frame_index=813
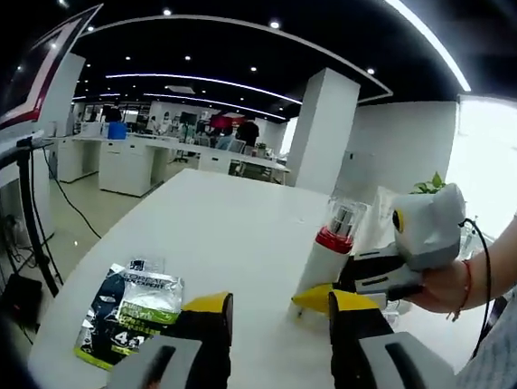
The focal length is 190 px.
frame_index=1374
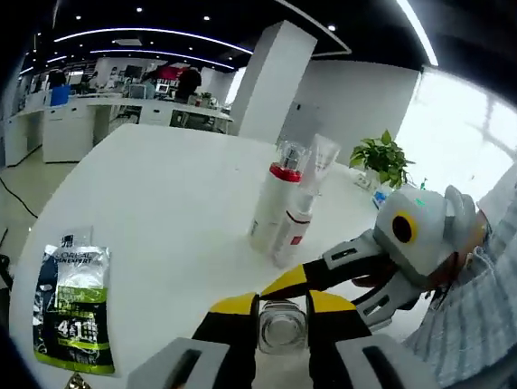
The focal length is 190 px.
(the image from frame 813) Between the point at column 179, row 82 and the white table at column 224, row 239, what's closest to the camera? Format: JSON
{"estimate": "white table at column 224, row 239"}
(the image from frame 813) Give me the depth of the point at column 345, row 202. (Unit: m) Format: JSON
{"estimate_m": 0.17}
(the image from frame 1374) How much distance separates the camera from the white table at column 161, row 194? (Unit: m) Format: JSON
{"estimate_m": 0.34}
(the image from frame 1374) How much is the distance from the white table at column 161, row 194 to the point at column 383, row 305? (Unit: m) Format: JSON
{"estimate_m": 0.38}
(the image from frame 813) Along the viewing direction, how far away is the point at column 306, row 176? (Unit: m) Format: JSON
{"estimate_m": 2.72}
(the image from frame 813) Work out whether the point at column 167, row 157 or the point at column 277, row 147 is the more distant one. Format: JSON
{"estimate": "point at column 277, row 147"}
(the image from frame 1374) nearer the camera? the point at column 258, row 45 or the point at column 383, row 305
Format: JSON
{"estimate": "point at column 383, row 305"}
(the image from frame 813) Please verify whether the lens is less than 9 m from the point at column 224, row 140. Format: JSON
{"estimate": true}
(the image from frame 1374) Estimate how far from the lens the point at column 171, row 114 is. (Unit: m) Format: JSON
{"estimate_m": 1.91}
